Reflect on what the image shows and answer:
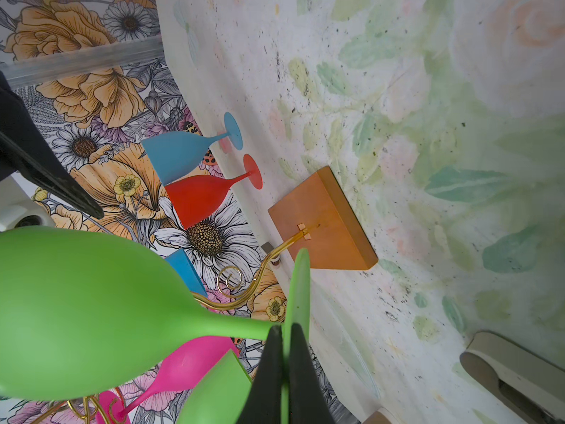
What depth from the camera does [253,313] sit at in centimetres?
71.8

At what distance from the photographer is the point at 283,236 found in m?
0.449

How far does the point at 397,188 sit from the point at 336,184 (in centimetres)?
7.6

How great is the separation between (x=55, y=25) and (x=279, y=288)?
2.822 feet

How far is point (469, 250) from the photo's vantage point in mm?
181

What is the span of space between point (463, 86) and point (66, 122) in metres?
0.871

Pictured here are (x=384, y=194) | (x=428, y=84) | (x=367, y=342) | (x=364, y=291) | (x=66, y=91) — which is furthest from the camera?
(x=66, y=91)

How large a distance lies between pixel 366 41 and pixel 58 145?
798 millimetres

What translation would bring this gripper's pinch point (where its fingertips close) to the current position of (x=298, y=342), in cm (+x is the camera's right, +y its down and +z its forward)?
(0.5, -0.7, -1.4)

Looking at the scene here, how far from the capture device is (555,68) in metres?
0.107

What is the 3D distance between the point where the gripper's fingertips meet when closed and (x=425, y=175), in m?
0.160

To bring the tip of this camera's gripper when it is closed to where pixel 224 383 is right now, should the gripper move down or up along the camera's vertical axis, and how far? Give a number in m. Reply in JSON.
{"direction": "down", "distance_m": 0.131}

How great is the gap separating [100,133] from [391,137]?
30.58 inches

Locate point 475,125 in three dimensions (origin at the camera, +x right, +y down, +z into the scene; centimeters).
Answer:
(11.8, -4.9, 14.2)

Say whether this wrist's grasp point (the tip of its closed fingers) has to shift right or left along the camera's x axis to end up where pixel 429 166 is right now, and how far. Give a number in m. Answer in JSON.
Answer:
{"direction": "right", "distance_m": 0.111}

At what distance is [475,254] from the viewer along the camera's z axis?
7.00 inches

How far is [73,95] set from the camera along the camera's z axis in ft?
2.169

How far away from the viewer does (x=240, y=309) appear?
2.325ft

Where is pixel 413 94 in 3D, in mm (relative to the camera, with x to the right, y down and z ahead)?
(93, -78, 164)

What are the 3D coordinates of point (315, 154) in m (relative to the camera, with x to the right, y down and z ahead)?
(0.041, -0.067, 0.289)

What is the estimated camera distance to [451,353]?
24.5 centimetres

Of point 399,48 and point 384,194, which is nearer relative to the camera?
point 399,48

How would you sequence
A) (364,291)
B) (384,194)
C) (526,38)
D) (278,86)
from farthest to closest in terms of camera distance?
(364,291) → (278,86) → (384,194) → (526,38)

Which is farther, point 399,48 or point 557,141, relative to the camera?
point 399,48

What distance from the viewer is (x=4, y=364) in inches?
3.90

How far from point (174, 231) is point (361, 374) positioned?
566mm

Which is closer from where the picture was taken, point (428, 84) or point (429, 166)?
point (428, 84)
